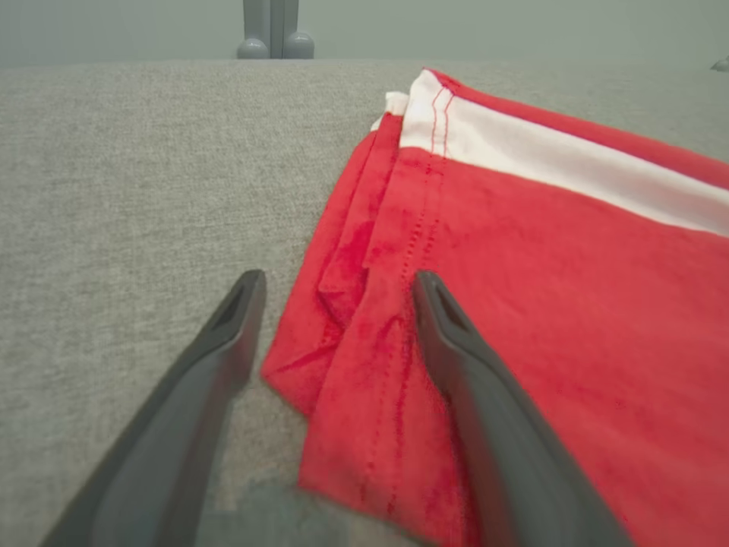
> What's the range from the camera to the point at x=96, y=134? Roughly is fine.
122 mm.
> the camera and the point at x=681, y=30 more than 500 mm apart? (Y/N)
Y.
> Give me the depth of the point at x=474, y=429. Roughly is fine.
73 mm.
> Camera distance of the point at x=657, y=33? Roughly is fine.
661 mm.
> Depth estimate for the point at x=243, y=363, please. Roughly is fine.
81 mm.
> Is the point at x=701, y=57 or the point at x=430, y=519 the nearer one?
The point at x=430, y=519.
